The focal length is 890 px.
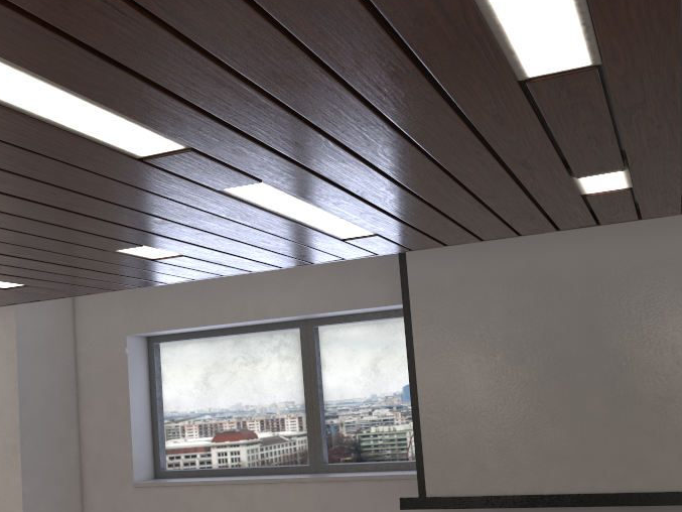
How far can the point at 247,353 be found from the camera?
8.54 m

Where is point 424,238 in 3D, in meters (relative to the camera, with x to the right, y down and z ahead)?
(0.47, -0.10, 5.17)

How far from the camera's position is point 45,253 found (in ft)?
15.4

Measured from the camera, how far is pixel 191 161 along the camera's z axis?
3.19m

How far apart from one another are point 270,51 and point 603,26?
0.84m

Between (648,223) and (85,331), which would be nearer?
(648,223)

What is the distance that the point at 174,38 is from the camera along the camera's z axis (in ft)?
7.01

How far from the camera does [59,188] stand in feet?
11.2

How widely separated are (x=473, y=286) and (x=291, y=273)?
74.6 inches

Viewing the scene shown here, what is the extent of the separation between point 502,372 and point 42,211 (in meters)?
3.94

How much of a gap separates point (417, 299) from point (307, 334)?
5.50ft

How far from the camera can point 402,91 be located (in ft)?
8.71

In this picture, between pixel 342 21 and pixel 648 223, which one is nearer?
pixel 342 21

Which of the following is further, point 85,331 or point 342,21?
point 85,331

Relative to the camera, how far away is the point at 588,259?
653 cm

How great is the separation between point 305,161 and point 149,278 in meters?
2.82

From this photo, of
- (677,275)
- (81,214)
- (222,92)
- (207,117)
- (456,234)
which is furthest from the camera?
(677,275)

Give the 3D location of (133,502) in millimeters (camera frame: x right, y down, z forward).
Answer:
(-1976, 2347, 8295)

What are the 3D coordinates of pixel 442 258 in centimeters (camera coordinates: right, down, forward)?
(77, 2, 690)

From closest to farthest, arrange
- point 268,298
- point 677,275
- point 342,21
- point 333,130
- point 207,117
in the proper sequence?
point 342,21 < point 207,117 < point 333,130 < point 677,275 < point 268,298

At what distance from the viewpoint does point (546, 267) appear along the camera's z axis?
21.7 ft

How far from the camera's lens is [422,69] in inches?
100

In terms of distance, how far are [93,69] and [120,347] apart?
660 cm
